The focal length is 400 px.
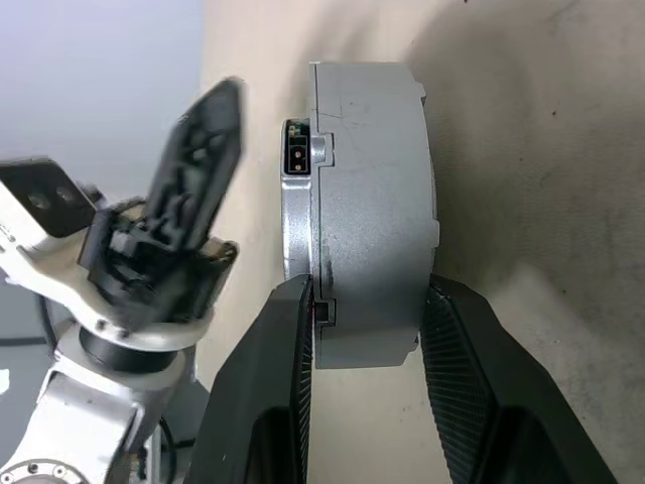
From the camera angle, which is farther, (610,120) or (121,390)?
(121,390)

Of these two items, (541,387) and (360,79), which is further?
(360,79)

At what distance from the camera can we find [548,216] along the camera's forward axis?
99mm

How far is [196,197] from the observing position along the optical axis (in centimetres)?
15.1

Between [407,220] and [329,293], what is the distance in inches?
0.92

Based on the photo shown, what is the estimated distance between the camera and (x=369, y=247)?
86 millimetres

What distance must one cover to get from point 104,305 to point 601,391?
17.0cm

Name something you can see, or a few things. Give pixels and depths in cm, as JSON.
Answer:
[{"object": "closed motor housing", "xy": [369, 212], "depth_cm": 8.6}]

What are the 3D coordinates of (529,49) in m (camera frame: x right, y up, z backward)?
(0.056, 0.051, -0.105)

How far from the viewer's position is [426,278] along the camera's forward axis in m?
0.087

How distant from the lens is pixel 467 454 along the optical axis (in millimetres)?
68

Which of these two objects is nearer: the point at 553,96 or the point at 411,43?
the point at 553,96

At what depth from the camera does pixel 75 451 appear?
185 millimetres

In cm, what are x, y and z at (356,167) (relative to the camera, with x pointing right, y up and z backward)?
(0.8, 1.6, -8.8)

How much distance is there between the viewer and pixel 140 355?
186mm

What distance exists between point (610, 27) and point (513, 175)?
1.47 inches

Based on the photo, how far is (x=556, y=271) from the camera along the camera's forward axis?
0.097 m

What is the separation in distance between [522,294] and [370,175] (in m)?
0.054
